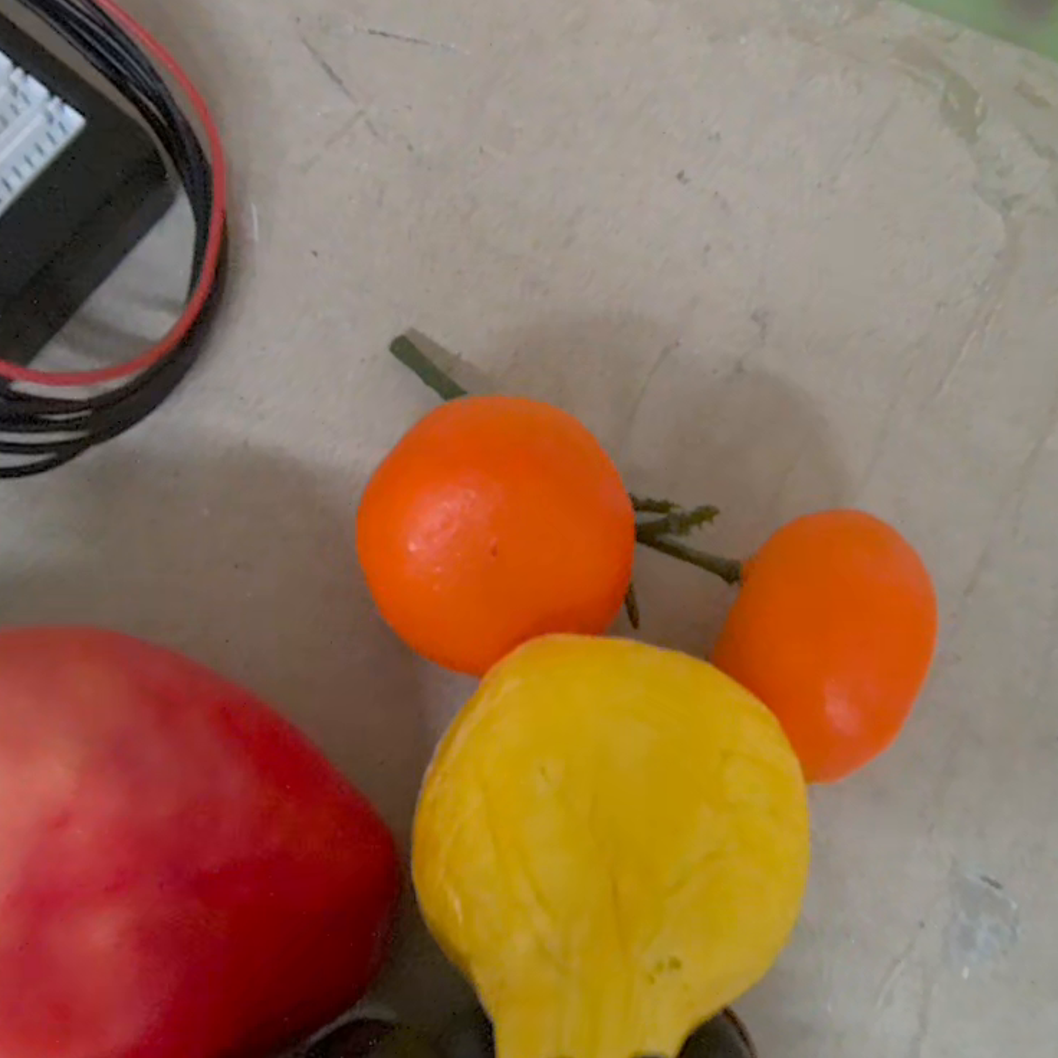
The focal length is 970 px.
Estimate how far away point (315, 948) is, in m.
0.13
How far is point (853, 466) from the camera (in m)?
0.20
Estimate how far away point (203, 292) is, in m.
0.16
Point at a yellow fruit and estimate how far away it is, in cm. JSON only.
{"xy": [614, 805], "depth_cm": 12.0}
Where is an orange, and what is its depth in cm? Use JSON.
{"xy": [499, 523], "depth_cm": 14.1}
